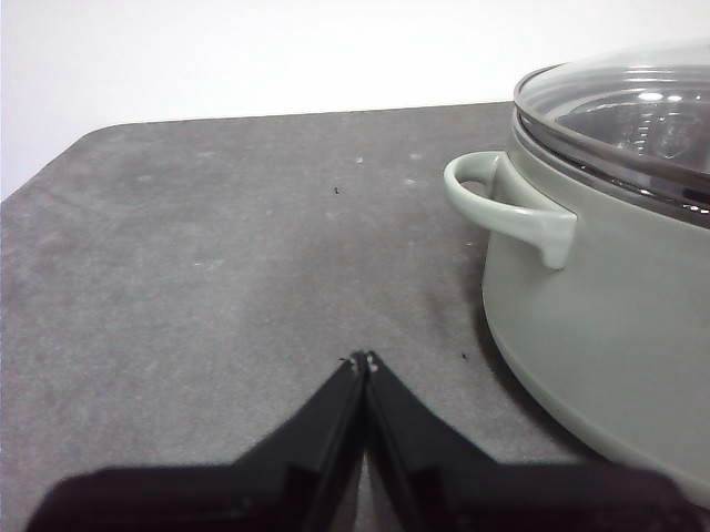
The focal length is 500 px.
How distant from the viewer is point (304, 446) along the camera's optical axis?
8.4 cm

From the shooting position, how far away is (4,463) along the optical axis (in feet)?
0.833

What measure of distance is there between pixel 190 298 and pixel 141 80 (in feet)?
1.538

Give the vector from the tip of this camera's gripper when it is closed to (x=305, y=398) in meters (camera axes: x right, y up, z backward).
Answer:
(-0.032, -0.047, -0.149)

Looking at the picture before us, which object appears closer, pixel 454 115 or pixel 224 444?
pixel 224 444

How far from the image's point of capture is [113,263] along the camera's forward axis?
0.409 m

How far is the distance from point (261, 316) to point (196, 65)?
48.9 cm

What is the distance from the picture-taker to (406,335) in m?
0.321

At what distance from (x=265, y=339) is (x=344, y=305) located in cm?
5.9

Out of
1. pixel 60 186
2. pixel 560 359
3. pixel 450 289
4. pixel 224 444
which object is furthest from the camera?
pixel 60 186

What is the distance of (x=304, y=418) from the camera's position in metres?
0.094

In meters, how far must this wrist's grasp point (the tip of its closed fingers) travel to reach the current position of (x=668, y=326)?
0.116

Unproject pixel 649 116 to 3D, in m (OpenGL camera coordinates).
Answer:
(0.173, 0.091, -0.307)

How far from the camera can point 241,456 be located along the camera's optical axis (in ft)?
0.824

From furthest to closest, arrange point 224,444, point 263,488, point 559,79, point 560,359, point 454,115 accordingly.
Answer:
point 454,115 → point 559,79 → point 224,444 → point 560,359 → point 263,488

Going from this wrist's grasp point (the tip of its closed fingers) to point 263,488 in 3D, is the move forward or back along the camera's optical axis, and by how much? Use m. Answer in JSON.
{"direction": "back", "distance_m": 0.079}

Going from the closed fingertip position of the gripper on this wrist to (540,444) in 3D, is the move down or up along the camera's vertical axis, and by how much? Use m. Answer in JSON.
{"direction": "down", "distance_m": 0.061}

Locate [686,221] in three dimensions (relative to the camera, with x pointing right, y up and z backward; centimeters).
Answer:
(10.3, 1.5, -16.1)

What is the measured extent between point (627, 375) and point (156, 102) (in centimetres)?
70.4

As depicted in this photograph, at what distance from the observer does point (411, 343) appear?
0.315 m

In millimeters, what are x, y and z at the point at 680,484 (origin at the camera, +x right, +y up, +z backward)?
(122, -84, -194)

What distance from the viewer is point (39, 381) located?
0.989 ft

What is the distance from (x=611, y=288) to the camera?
0.189 meters

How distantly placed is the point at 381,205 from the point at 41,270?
289 millimetres

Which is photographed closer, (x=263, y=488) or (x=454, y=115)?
(x=263, y=488)

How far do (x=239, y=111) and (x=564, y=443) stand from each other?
2.075 feet
